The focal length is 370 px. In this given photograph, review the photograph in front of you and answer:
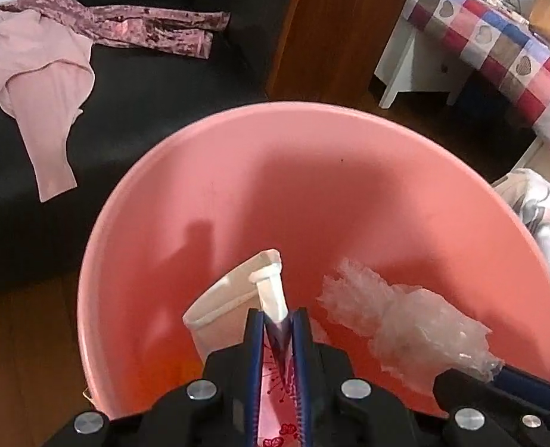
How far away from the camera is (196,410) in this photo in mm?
71

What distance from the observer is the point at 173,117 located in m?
0.432

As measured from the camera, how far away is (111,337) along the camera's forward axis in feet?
0.358

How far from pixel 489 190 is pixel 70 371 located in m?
0.635

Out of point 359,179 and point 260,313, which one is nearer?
point 260,313

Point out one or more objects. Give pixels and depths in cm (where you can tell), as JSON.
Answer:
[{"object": "checked-cloth table", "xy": [549, 74], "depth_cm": 65.8}, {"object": "pink plastic basin", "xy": [401, 157], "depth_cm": 21.5}, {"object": "crumpled clear plastic wad", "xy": [407, 324]}]

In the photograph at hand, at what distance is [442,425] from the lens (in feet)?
0.227

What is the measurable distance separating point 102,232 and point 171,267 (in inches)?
2.77

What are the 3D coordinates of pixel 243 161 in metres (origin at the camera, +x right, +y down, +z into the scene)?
(-0.017, -0.034, 0.199)

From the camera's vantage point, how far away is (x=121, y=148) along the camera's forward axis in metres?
0.403

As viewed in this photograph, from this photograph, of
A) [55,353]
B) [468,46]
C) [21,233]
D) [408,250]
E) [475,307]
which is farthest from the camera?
[468,46]

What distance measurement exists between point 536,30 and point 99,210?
1352mm

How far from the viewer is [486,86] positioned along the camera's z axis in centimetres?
129.4

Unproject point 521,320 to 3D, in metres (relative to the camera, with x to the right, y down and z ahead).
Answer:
(0.139, 0.054, 0.168)

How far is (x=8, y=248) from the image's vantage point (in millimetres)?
429

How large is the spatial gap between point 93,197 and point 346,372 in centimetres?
41.9

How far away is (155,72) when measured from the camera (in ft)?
1.496

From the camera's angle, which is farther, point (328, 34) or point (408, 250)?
point (328, 34)
